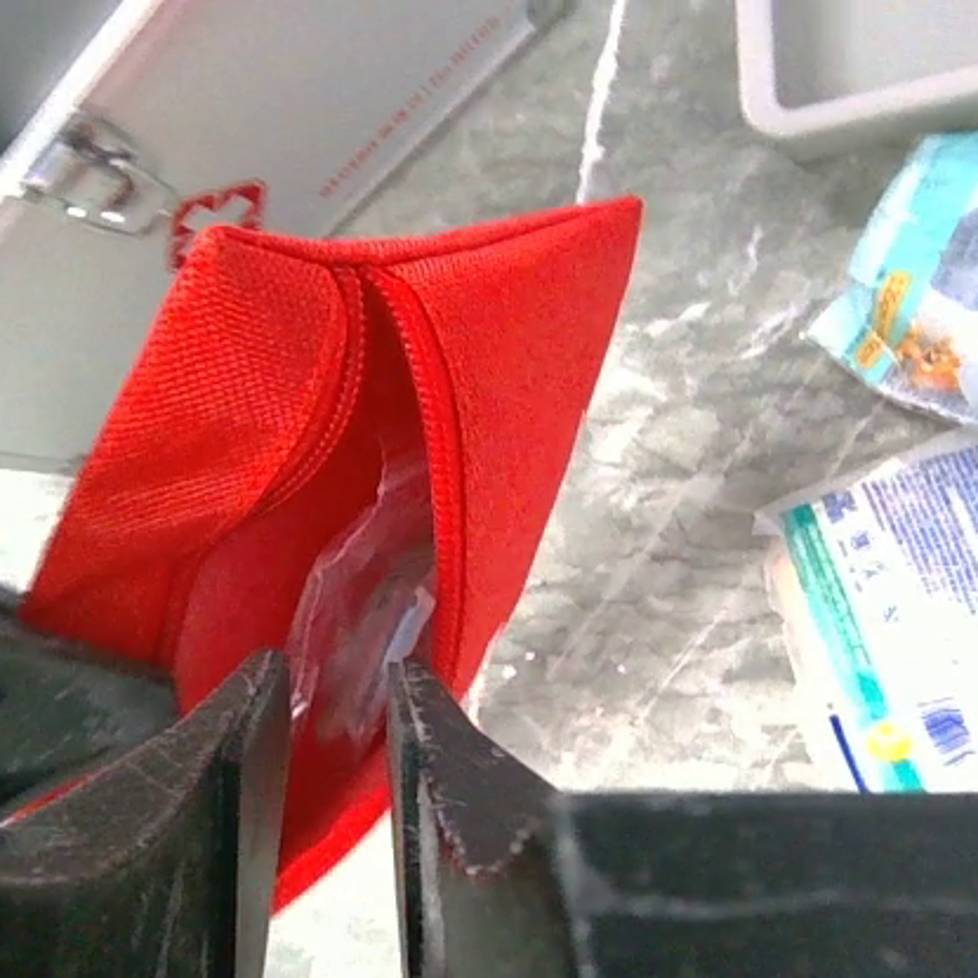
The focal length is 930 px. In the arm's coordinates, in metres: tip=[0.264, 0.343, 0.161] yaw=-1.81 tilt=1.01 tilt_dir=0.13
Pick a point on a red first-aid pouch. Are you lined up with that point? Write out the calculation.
Red first-aid pouch: at (305, 366)
Spot straight below the gripper: (614, 628)
Gap right in the image ≈ 0.002 m
Gap up in the image ≈ 0.045 m
Image right, in the arm's axes = (cos(yaw), sin(yaw)) = (cos(-1.81), sin(-1.81)) = (-0.237, -0.972)
Image up, in the arm's axes = (-sin(yaw), cos(yaw)) = (0.972, -0.237)
Move = gap right × image right + gap up × image up = 0.002 × (-0.237, -0.972) + 0.045 × (0.972, -0.237) = (0.043, -0.013) m
Goal = tip + move = (0.264, 0.343) + (0.043, -0.013) = (0.307, 0.330) m
Length of the move = √(0.043² + (-0.013)²) = 0.045 m
Lined up (within 0.02 m)? 0.045 ≥ 0.02, so no
